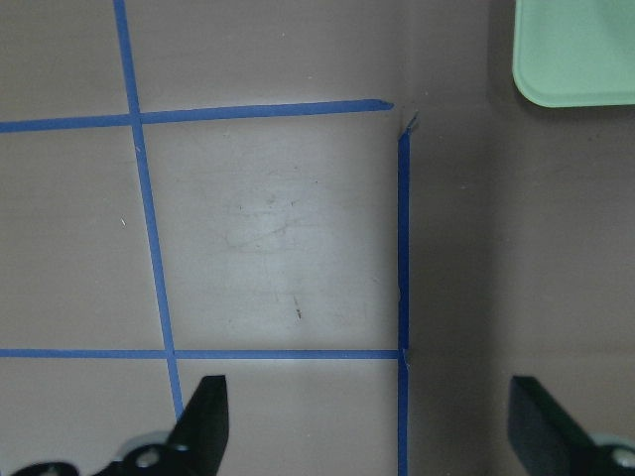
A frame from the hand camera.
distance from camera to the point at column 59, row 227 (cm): 45.7
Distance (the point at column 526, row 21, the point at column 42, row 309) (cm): 53.4
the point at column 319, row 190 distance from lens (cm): 42.3
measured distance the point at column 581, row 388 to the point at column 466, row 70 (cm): 32.4
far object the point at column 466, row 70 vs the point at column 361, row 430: point at column 361, row 430
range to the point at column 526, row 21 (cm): 36.9
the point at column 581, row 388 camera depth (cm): 45.4
